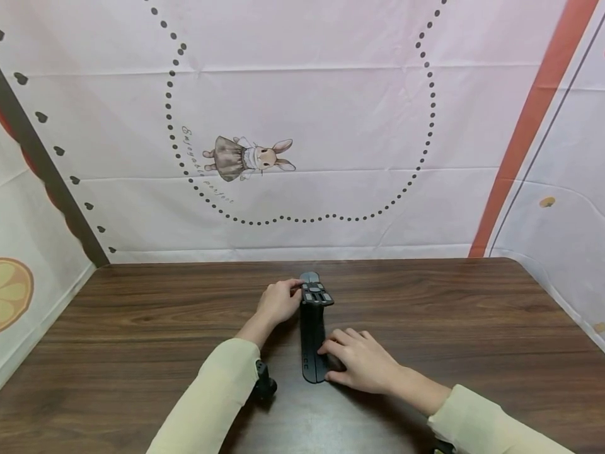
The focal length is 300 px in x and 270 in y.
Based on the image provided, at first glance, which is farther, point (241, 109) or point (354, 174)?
point (354, 174)

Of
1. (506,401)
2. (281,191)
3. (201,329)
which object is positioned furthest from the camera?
(281,191)

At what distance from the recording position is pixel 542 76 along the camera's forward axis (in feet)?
1.65

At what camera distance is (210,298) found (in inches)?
23.96

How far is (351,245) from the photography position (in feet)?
2.26

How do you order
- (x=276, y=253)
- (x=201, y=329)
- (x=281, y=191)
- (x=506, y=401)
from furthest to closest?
(x=276, y=253) > (x=281, y=191) > (x=201, y=329) > (x=506, y=401)

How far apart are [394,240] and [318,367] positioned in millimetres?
352

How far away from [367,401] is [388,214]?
397 mm

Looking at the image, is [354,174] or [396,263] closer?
[354,174]

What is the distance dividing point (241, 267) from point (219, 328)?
16.2cm

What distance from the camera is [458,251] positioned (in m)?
0.71

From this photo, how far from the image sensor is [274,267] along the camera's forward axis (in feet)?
2.26

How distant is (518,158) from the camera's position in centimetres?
58.1

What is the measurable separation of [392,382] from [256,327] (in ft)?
0.67

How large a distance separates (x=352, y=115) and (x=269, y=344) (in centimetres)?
48.7

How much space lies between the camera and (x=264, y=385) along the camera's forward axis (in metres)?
0.43

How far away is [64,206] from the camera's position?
0.60 metres

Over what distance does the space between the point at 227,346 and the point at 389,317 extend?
0.31m

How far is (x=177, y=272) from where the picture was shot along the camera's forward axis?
2.212 ft

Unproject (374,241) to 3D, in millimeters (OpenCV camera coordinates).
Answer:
(167, 38, 687)

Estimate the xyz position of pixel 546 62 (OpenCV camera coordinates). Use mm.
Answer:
(411, -308, 491)

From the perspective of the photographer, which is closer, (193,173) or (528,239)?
(193,173)

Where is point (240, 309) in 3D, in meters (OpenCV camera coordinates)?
(-0.123, 0.180, 0.591)
